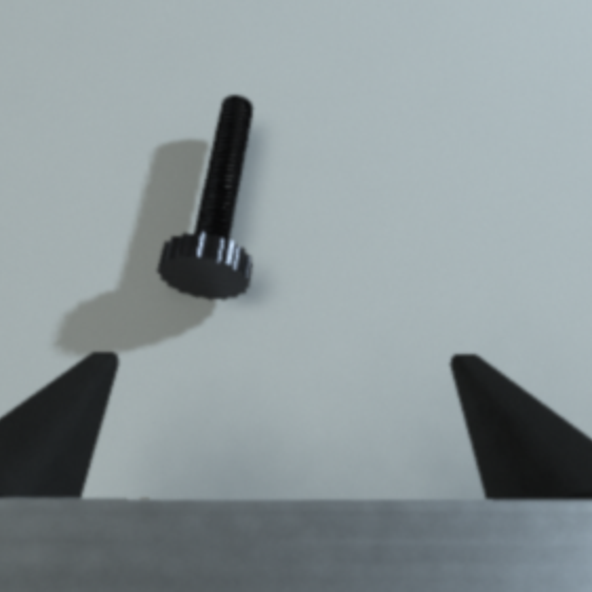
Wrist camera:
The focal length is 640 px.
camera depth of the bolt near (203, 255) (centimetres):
19
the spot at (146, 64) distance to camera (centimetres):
25
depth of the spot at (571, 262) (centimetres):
25
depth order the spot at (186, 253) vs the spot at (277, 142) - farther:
spot at (277, 142)
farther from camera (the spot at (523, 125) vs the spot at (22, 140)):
spot at (523, 125)
